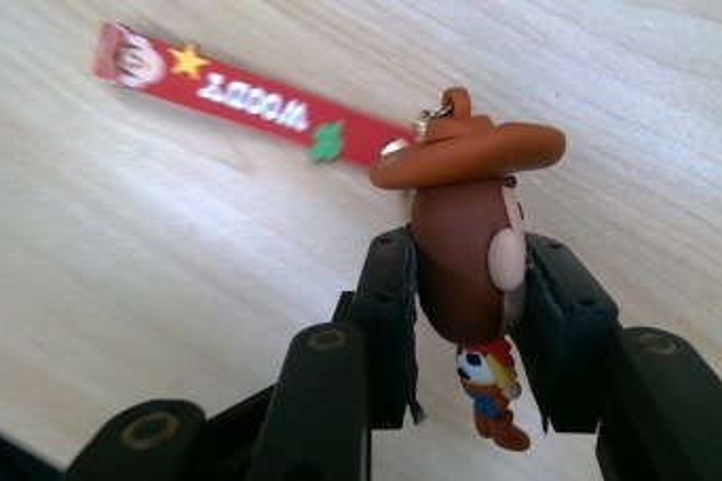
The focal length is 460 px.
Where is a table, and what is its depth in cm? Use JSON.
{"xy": [720, 159], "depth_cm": 14.8}
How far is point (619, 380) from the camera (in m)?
0.07
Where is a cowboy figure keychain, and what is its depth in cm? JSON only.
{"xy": [469, 264], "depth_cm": 9.2}
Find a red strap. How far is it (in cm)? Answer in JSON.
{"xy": [245, 95], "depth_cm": 14.1}
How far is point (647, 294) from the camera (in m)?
0.15
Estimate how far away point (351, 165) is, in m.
0.15
